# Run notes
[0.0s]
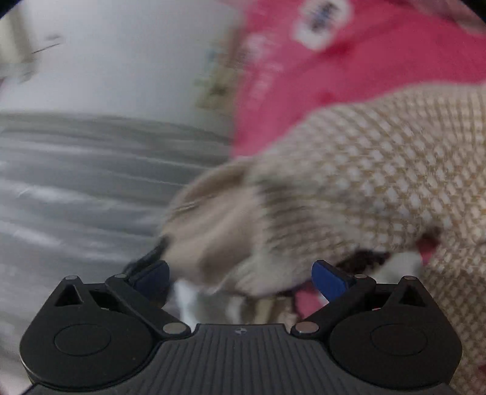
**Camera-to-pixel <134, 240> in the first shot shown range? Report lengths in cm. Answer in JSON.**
{"estimate_cm": 132}

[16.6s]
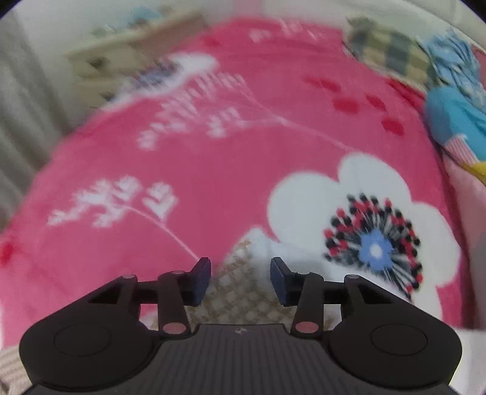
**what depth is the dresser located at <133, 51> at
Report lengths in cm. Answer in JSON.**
{"estimate_cm": 53}

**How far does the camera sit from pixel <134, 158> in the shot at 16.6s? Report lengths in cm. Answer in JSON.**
{"estimate_cm": 25}

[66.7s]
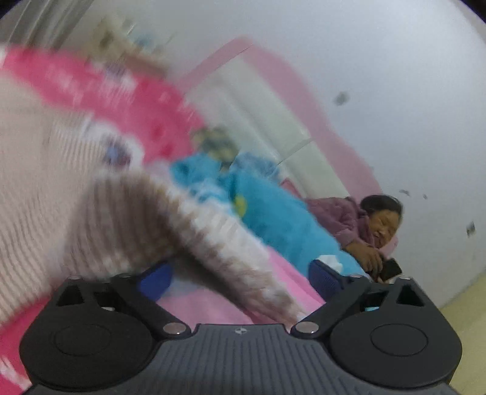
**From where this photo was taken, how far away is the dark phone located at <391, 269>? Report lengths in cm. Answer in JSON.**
{"estimate_cm": 52}

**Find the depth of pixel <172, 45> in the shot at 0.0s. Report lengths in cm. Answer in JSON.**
{"estimate_cm": 127}

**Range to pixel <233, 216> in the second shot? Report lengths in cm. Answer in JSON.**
{"estimate_cm": 21}

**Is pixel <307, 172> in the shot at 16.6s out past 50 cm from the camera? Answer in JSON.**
{"estimate": false}

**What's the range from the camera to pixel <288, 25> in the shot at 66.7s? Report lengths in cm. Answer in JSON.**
{"estimate_cm": 95}

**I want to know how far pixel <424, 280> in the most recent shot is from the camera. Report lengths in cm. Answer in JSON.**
{"estimate_cm": 100}

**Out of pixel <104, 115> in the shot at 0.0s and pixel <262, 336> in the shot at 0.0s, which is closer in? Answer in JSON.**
{"estimate": "pixel <262, 336> in the shot at 0.0s"}

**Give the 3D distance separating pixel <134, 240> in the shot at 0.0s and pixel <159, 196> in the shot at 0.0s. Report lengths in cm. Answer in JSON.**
{"estimate_cm": 33}

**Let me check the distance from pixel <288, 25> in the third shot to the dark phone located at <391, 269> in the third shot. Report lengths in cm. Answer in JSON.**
{"estimate_cm": 129}

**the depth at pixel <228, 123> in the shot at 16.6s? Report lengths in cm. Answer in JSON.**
{"estimate_cm": 28}

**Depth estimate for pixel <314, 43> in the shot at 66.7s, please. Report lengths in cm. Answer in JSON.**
{"estimate_cm": 95}

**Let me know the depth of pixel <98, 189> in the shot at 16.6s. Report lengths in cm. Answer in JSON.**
{"estimate_cm": 23}

